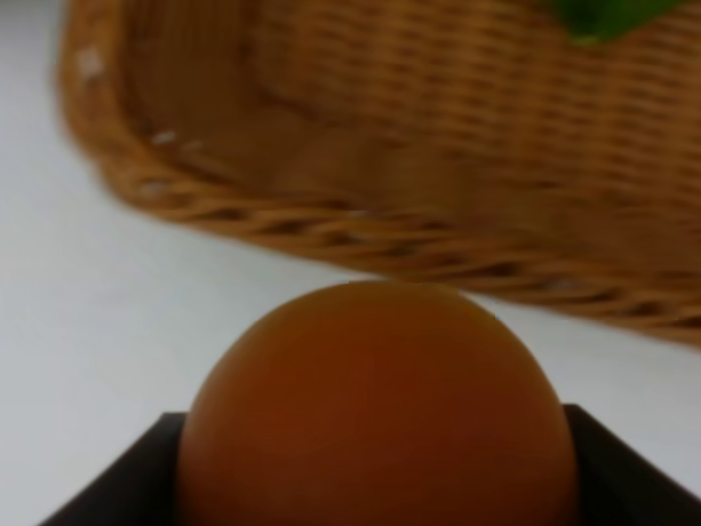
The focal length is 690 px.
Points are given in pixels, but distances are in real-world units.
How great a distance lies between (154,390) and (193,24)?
123mm

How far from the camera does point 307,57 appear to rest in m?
0.223

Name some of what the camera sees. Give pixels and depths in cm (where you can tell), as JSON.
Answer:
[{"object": "green lime", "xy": [605, 8], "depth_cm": 19.6}, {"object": "basket", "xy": [326, 218]}, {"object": "fruit", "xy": [377, 414]}]

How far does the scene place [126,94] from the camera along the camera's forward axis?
0.169m

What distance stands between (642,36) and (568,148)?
1.71 inches

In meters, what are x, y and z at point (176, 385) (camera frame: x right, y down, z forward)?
(-0.060, 0.043, 0.243)

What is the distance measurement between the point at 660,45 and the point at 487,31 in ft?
0.191

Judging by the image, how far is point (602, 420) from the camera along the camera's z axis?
255 millimetres

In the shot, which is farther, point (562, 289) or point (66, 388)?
point (66, 388)

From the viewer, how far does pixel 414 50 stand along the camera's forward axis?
226 millimetres

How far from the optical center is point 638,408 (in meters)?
0.256

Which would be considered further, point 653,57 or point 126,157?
point 653,57

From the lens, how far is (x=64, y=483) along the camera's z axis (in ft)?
0.795

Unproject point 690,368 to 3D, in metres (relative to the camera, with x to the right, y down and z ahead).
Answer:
(0.124, 0.039, 0.256)

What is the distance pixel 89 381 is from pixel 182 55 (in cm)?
11.7

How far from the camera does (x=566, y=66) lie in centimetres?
23.0

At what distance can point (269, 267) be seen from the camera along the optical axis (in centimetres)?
24.1
